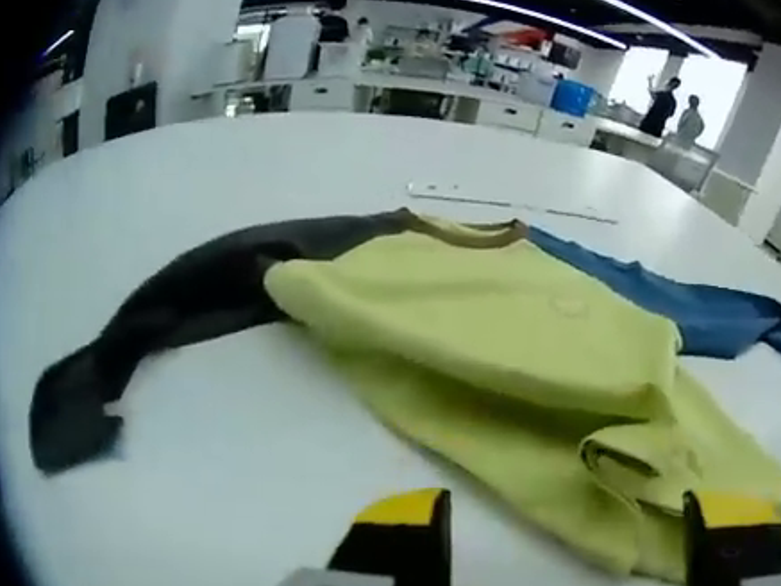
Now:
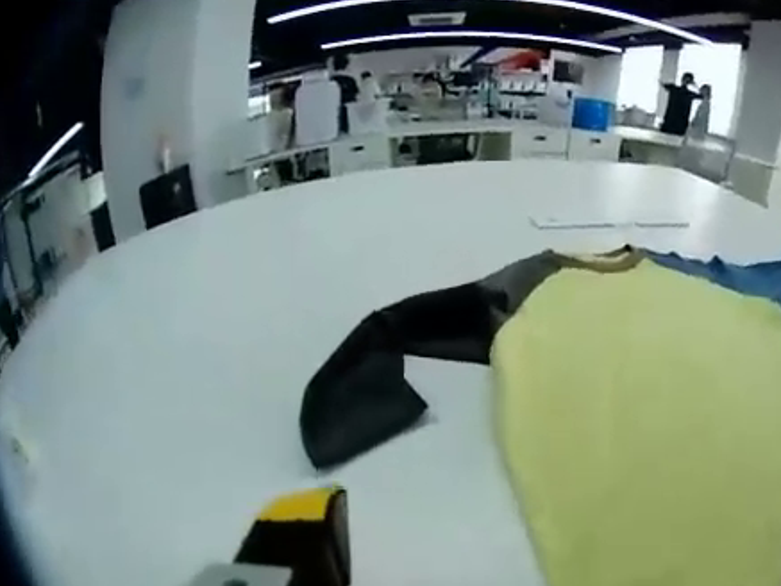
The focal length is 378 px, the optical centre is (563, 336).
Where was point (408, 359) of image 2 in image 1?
[142, 362]
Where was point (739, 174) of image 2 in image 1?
[713, 188]
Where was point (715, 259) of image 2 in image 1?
[635, 265]
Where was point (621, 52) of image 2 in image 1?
[624, 49]
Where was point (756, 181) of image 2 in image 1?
[731, 199]
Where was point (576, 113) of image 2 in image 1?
[556, 94]
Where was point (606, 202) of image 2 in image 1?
[526, 179]
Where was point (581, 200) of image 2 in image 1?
[495, 172]
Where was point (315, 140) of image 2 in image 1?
[283, 75]
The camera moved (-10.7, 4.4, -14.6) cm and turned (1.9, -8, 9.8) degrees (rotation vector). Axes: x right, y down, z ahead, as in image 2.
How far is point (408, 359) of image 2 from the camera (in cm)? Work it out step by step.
Same point in image 1: (142, 362)
Lens distortion: too large to triangulate
Estimated depth: about 29.8 cm
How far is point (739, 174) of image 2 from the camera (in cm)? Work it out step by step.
Same point in image 1: (713, 188)
Lens distortion: too large to triangulate
Estimated depth: about 335.2 cm
